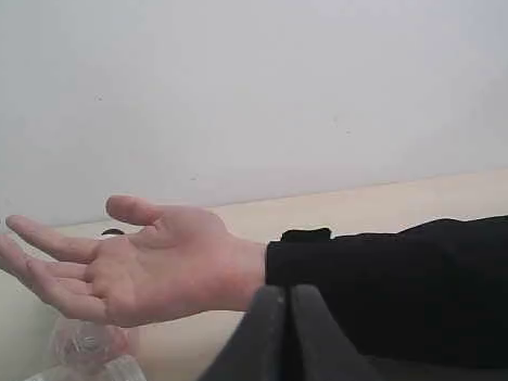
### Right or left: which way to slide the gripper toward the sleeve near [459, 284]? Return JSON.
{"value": "right"}

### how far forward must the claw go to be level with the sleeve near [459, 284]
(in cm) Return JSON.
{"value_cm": 16.8}

